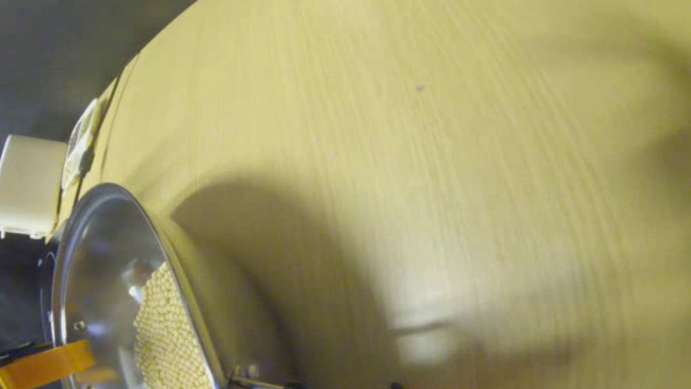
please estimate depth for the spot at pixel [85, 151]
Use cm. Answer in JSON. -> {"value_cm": 43.5}
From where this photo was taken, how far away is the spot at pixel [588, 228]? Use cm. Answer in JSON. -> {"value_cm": 11.6}
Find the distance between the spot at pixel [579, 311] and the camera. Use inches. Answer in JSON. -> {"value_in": 4.3}
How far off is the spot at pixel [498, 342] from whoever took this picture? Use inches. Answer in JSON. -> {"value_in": 4.8}
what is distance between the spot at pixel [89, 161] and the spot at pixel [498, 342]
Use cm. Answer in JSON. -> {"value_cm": 60.4}
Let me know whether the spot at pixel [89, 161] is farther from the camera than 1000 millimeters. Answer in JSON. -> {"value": false}
